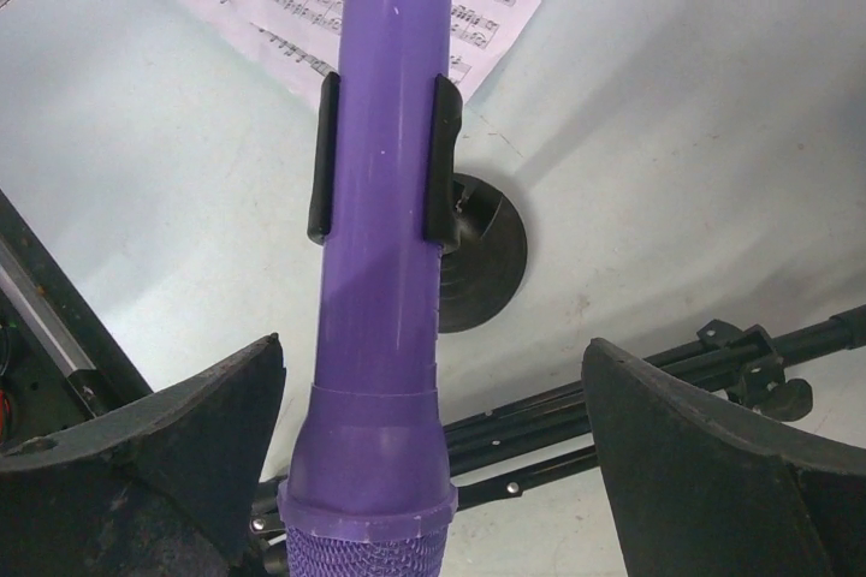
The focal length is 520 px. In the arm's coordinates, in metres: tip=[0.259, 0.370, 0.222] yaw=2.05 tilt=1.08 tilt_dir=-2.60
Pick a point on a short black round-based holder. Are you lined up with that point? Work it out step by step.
Short black round-based holder: at (484, 267)
Where the gripper would land if it went straight down: (431, 347)
Gap right in the image ≈ 0.014 m
Gap up in the image ≈ 0.066 m
Image right, in the arm's axes = (cos(yaw), sin(yaw)) = (cos(2.05), sin(2.05)) = (-0.461, 0.887)
Image up, in the arm's axes = (-sin(yaw), cos(yaw)) = (-0.887, -0.461)
Move = gap right × image right + gap up × image up = 0.014 × (-0.461, 0.887) + 0.066 × (-0.887, -0.461) = (-0.065, -0.018) m
Goal = tip + move = (0.259, 0.370) + (-0.065, -0.018) = (0.194, 0.352) m
Length of the move = √((-0.065)² + (-0.018)²) = 0.067 m
Lined up (within 0.02 m)? 0.067 ≥ 0.02, so no
